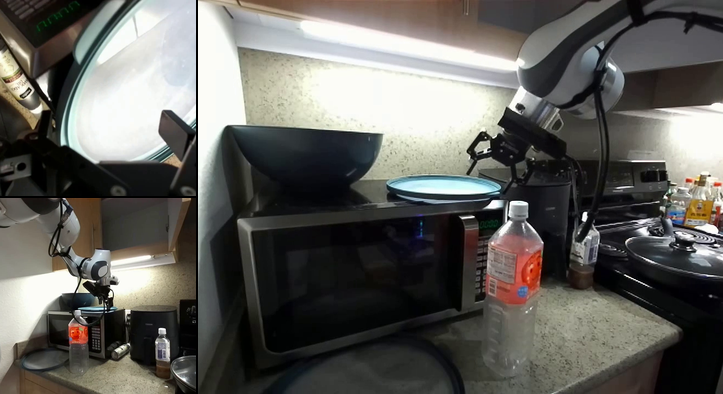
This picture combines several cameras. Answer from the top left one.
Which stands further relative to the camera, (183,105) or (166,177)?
(183,105)

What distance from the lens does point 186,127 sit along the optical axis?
0.139 metres

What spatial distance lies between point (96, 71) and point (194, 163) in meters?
0.095

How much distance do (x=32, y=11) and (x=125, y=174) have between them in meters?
0.185

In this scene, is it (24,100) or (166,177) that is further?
(24,100)

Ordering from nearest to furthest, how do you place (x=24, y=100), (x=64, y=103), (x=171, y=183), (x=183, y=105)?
1. (x=171, y=183)
2. (x=64, y=103)
3. (x=183, y=105)
4. (x=24, y=100)

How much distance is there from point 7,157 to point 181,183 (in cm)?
7.9

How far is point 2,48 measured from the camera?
33.9 cm

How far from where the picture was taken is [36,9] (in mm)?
202

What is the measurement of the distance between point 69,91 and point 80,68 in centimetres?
2.1

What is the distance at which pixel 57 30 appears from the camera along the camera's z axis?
16.4cm

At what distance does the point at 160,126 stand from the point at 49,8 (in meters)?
0.153

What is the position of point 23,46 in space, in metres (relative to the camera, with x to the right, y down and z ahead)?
(-0.063, -0.044, 0.163)

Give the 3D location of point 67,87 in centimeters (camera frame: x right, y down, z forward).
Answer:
(-2.4, -0.8, 15.4)

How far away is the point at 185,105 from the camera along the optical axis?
28.3 centimetres

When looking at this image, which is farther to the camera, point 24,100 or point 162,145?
point 24,100

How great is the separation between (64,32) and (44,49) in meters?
0.022

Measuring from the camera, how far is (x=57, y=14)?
0.604ft

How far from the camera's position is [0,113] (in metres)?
0.342

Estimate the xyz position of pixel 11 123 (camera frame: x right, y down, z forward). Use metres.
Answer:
(-0.156, 0.047, 0.345)

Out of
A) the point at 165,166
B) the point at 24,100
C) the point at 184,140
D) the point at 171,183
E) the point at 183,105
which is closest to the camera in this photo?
the point at 171,183

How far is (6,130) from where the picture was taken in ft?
1.029

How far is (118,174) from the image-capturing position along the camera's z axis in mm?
91
